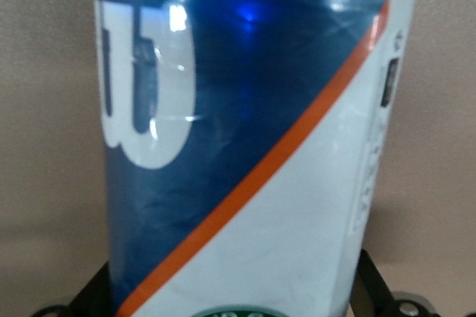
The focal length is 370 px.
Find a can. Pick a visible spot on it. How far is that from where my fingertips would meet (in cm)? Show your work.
Where the fingertips would meet: at (241, 257), depth: about 16.4 cm
Can: at (245, 113), depth: about 7.4 cm
Forward = object depth - fingertip depth = 7.4 - 16.4 = -9.0 cm
Right of the fingertips: about 0.7 cm
Down from the fingertips: about -6.2 cm
Total distance = sqrt(forward^2 + right^2 + down^2) = sqrt((-9.0)^2 + 0.7^2 + (-6.2)^2) = 11.0 cm
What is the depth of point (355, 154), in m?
0.088
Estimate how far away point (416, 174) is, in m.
0.142
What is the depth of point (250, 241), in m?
0.083
